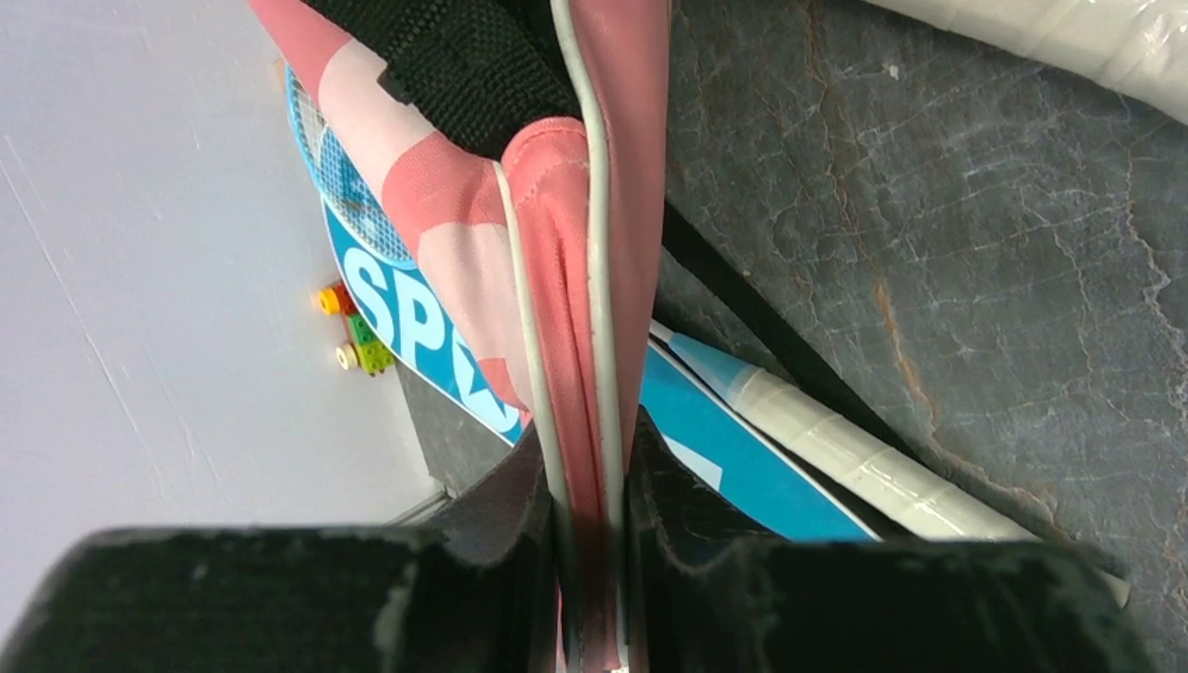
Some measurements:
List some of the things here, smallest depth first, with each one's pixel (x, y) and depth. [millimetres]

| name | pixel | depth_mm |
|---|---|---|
| black strap | [481, 72] | 98 |
| black strap | [691, 250] | 311 |
| colorful toy block vehicle | [363, 349] | 641 |

